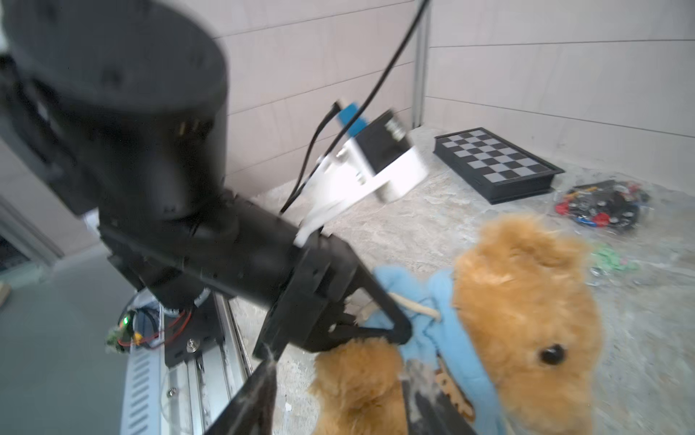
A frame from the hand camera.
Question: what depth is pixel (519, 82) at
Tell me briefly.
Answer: The camera sees pixel (519, 82) at a depth of 0.568 meters.

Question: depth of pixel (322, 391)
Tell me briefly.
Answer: The z-distance from the camera to pixel (322, 391) is 0.153 meters.

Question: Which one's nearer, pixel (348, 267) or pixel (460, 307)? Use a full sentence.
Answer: Pixel (348, 267) and pixel (460, 307) differ in depth, and the closer of them is pixel (348, 267).

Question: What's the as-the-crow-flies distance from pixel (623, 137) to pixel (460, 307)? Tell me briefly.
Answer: The distance of pixel (623, 137) from pixel (460, 307) is about 0.588 meters.

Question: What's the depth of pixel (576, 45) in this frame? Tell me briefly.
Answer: Judging by eye, pixel (576, 45) is 0.471 meters from the camera.

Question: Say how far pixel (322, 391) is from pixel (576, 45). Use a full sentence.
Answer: Measured in 3D, the distance from pixel (322, 391) to pixel (576, 45) is 0.713 meters.

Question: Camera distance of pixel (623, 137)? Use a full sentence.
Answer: In this image, the depth of pixel (623, 137) is roughly 0.462 meters.

